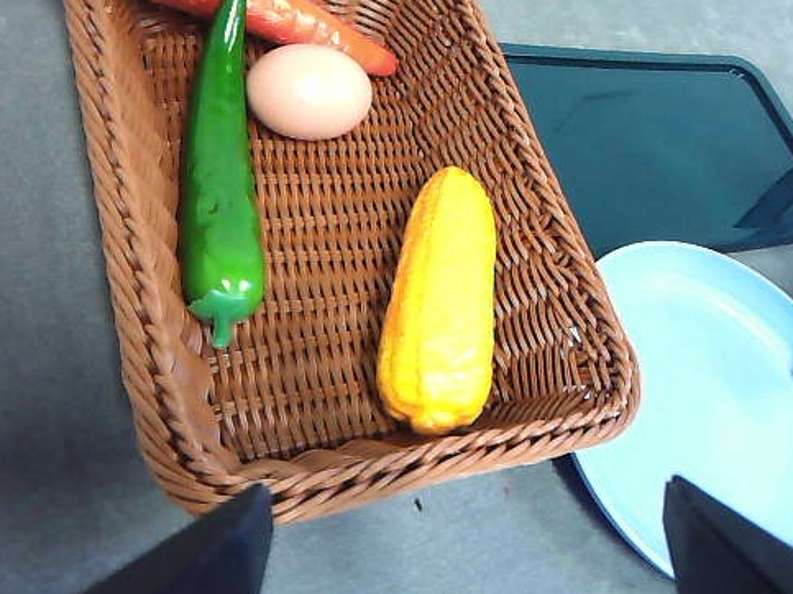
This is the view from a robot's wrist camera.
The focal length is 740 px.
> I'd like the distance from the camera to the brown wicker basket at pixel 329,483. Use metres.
Roughly 0.244 m from the viewpoint.
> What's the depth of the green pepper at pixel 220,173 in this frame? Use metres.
0.319 m from the camera.
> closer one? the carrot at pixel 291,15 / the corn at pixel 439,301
Looks like the corn.
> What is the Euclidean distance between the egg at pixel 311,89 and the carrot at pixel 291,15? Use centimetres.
I get 4.9 cm.
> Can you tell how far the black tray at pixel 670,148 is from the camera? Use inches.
It's 20.2 in away.
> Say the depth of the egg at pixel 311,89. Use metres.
0.350 m or so.
